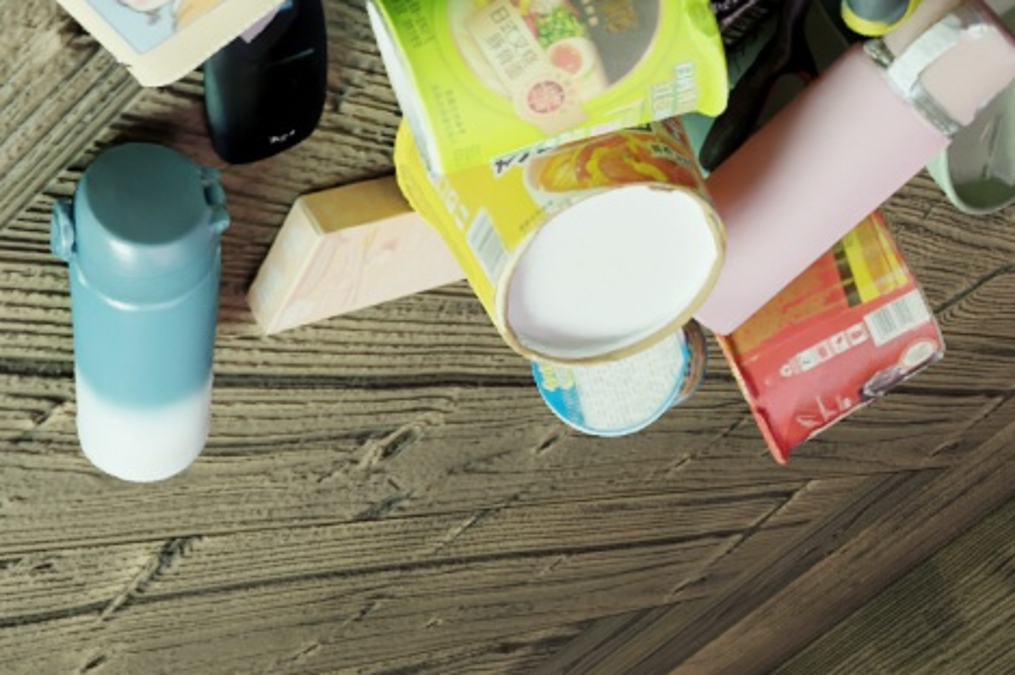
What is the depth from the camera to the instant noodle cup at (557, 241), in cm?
89.6
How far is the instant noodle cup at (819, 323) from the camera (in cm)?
107.8
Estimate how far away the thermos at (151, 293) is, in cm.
87.2
